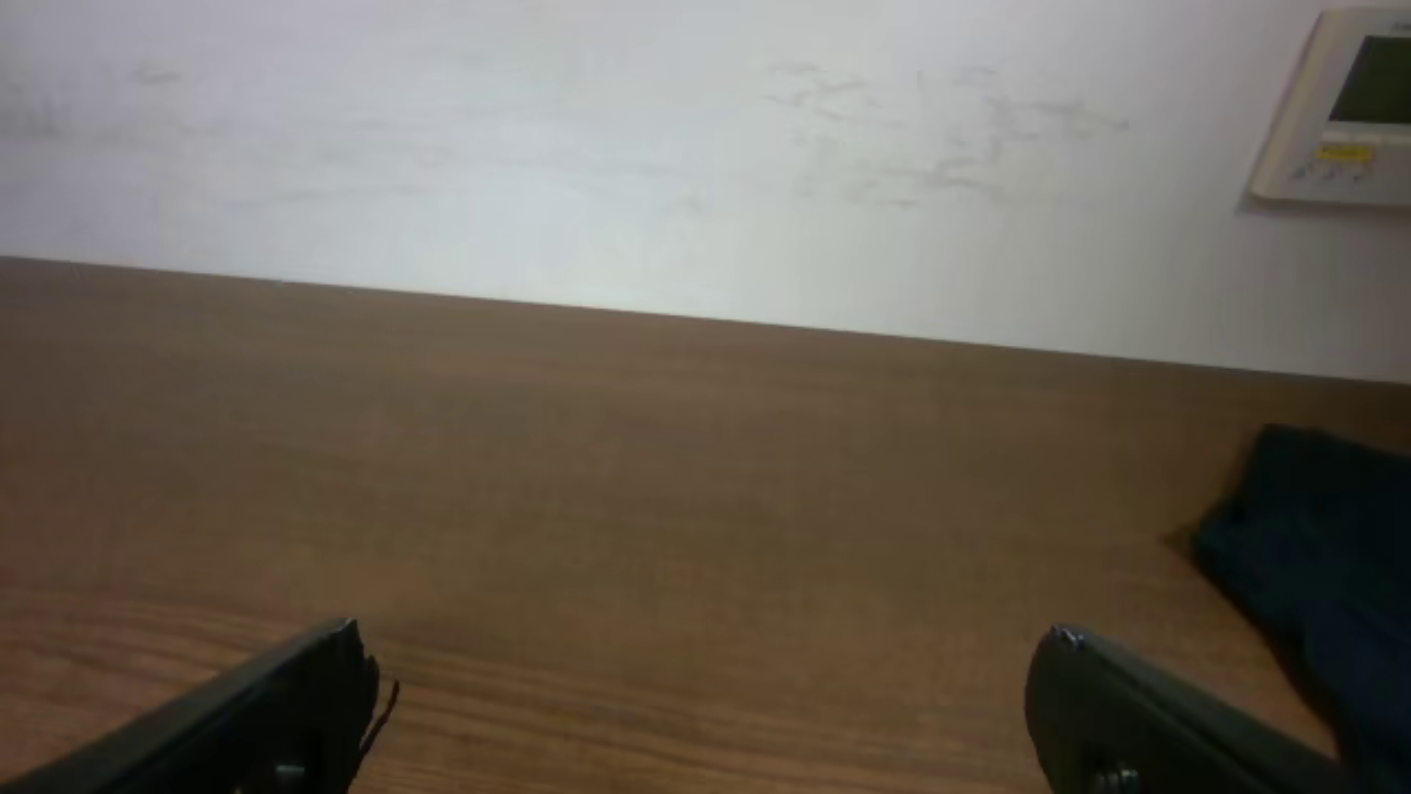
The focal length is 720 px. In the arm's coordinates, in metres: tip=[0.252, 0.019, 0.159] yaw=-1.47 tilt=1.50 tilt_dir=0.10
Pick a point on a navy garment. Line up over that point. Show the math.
Navy garment: at (1306, 539)
Spot straight below the gripper: below the image
Gap right in the image ≈ 0.315 m
Gap up in the image ≈ 0.217 m
Image right, in the arm's axes = (cos(yaw), sin(yaw)) = (cos(-1.47), sin(-1.47)) = (0.101, -0.995)
Image up, in the arm's axes = (-sin(yaw), cos(yaw)) = (0.995, 0.101)
Move = gap right · image right + gap up · image up = 0.315 · (0.101, -0.995) + 0.217 · (0.995, 0.101) = (0.248, -0.292) m
New position = tip + move = (0.252, 0.019) + (0.248, -0.292) = (0.500, -0.273) m
Length of the move = √(0.248² + (-0.292)²) = 0.383 m
Lined up before the move (within 0.02 m)? 0.383 ≥ 0.02, so no
